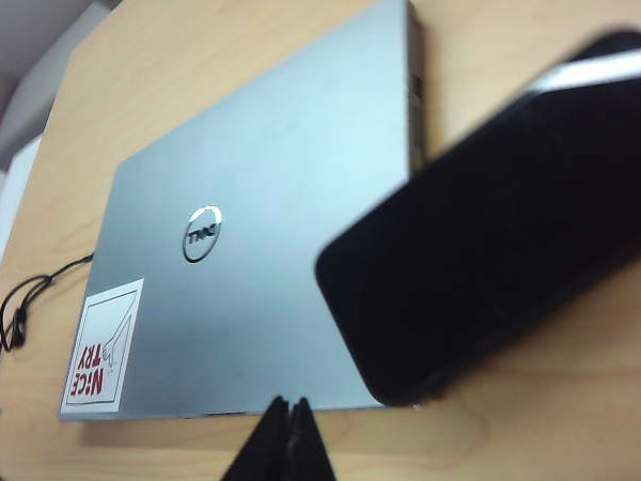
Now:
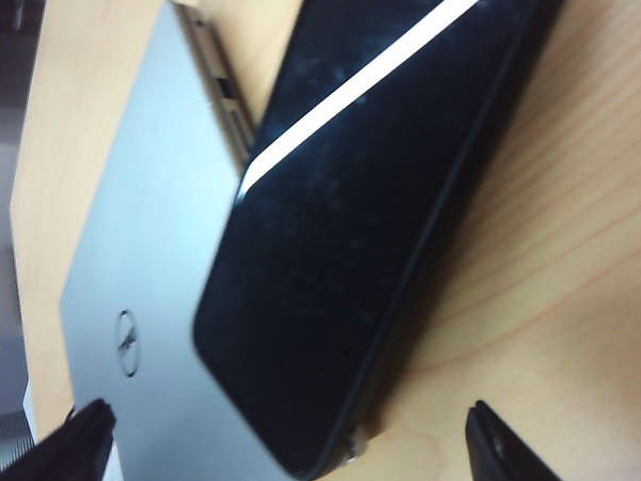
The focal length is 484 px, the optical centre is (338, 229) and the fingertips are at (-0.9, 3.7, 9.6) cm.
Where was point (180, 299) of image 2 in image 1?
[289, 225]
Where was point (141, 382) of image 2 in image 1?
[205, 270]
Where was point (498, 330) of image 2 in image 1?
[585, 368]
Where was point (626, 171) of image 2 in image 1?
out of view
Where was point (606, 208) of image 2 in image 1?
out of view
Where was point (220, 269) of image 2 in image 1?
[369, 224]
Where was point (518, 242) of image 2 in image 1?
[634, 315]
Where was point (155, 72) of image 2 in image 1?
[356, 38]
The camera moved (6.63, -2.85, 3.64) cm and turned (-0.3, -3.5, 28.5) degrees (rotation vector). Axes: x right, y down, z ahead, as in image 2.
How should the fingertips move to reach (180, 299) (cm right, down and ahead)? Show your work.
In image 1: (289, 225)
Lens distortion: small
Without the rotation = (289, 225) rotated by (0.3, 3.5, -28.5) degrees = (321, 239)
Parallax in x = 321 - 180 = 141 px
Pixels from centre = 321 - 338 = -17 px
Depth = (focal length · move right - pixels from centre · move ahead) / parallax = (484 · 6.63 - (-17) · 3.64) / 141 = (3208.92 - (-61.88)) / 141 = 3270.8 / 141 = 23.2 cm
Right of the camera = (x - centre x) · depth / focal length = (180 - 338) · 23.2 / 484 = -7.6 cm
Down from the camera = (y - centre y) · depth / focal length = (299 - 229) · 23.2 / 484 = 3.4 cm
Offset = (right, down, depth) - fingertips = (-7.6, 3.4, 23.2) - (-0.9, 3.7, 9.6) = (-6.7, -0.3, 13.6) cm
Would closing now pinch that exact spot? no
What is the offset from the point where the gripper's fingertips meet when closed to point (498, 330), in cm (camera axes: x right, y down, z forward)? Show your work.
In image 1: (585, 368)
Lens distortion: small
Without the rotation = (585, 368) rotated by (0.3, 3.5, -28.5) degrees = (660, 224)
Parallax in x = 660 - 498 = 162 px
Pixels from centre = 660 - 338 = 322 px
Depth = (focal length · move right - pixels from centre · move ahead) / parallax = (484 · 6.63 - 322 · 3.64) / 162 = (3208.92 - 1172.08) / 162 = 2036.84 / 162 = 12.6 cm
Right of the camera = (x - centre x) · depth / focal length = (498 - 338) · 12.6 / 484 = 4.2 cm
Down from the camera = (y - centre y) · depth / focal length = (330 - 229) · 12.6 / 484 = 2.6 cm
Offset = (right, down, depth) - fingertips = (4.2, 2.6, 12.6) - (-0.9, 3.7, 9.6) = (5.1, -1.1, 3.0) cm
Would closing now pinch that exact spot? no
